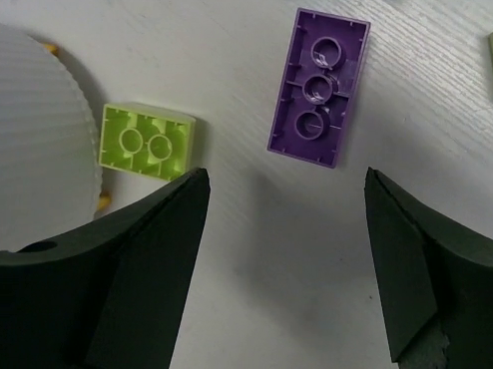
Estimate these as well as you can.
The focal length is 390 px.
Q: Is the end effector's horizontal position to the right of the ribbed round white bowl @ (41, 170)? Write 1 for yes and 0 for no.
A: 1
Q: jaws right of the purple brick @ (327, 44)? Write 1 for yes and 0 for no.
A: 0
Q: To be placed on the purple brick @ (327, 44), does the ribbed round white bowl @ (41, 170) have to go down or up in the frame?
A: up
